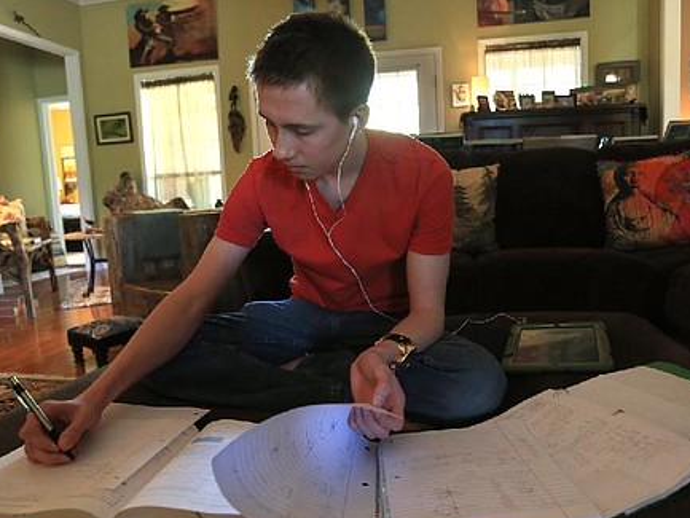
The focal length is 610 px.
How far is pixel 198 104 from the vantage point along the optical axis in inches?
254

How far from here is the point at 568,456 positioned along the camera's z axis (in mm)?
677

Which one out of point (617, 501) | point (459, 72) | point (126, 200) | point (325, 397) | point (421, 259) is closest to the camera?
point (617, 501)

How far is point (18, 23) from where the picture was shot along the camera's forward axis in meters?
5.72

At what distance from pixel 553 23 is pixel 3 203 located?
16.1 ft

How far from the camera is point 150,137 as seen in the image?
6.66m

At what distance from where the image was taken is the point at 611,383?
0.88 metres

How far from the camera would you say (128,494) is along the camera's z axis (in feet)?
2.13

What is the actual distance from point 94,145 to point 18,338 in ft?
12.4

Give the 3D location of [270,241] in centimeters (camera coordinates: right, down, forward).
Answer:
(-22, -5, 184)

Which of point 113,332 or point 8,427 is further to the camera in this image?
point 113,332

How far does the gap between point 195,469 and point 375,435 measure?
207 millimetres

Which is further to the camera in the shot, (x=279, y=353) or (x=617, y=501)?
(x=279, y=353)

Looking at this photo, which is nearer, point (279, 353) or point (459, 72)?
point (279, 353)

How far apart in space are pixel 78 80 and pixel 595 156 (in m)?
5.77

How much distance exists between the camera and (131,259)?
2.75 meters

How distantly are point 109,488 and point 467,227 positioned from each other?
1952 mm

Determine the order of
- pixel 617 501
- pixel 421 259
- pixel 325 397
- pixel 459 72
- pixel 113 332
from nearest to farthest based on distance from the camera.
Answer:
1. pixel 617 501
2. pixel 325 397
3. pixel 421 259
4. pixel 113 332
5. pixel 459 72

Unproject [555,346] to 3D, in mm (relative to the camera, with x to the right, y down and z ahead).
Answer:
(393, 163, 1115)

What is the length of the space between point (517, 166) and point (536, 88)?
3475 mm

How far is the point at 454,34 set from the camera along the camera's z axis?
5.70 m

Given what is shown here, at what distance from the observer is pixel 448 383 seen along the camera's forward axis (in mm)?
872

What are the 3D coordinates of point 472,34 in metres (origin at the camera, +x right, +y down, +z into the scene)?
(1.20, -2.11, 5.67)
